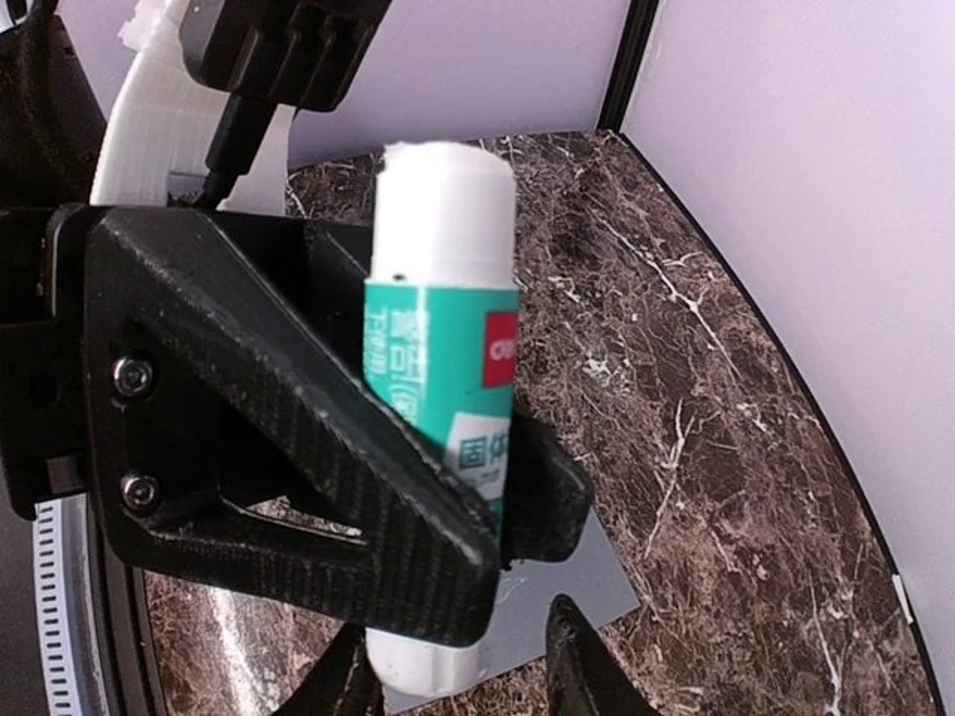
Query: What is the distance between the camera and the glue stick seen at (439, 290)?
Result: In camera coordinates, the glue stick seen at (439, 290) has a depth of 6 cm.
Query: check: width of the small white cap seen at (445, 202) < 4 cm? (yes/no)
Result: yes
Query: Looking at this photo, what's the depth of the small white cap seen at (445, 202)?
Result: The range from the camera to the small white cap seen at (445, 202) is 6 cm.
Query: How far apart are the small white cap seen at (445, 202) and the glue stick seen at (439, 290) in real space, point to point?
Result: A string stretched from the small white cap seen at (445, 202) to the glue stick seen at (439, 290) would measure 1 cm.
